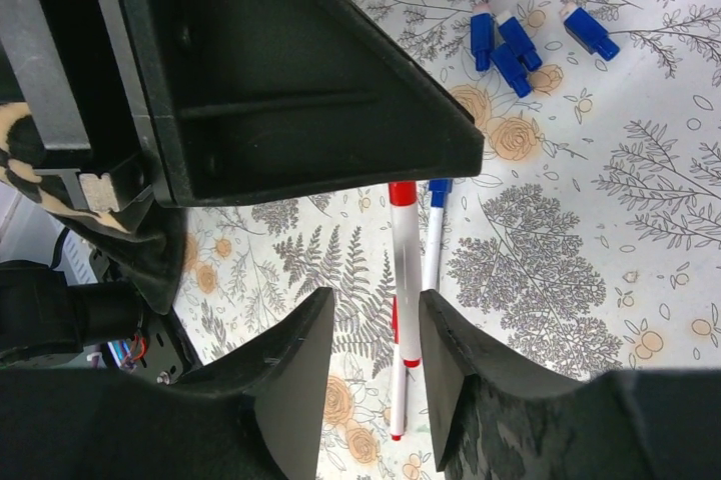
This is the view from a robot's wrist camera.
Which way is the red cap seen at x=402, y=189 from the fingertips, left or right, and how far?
0.8 cm to the right

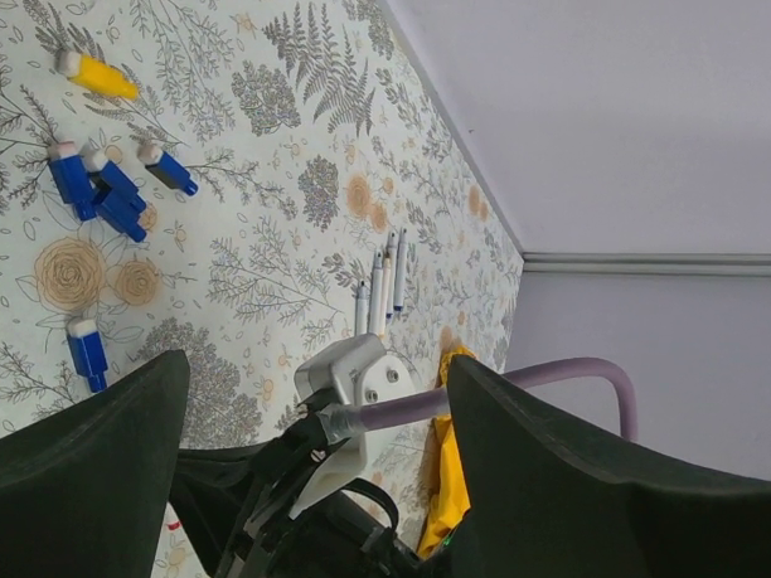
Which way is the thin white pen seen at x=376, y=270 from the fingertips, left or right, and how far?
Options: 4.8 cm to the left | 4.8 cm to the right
4.8 cm to the right

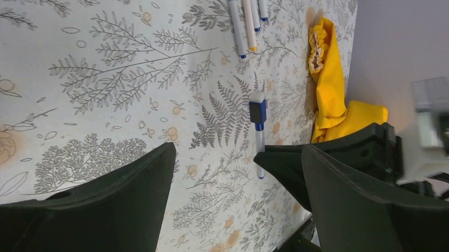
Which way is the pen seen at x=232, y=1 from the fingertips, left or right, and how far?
1.1 cm to the left

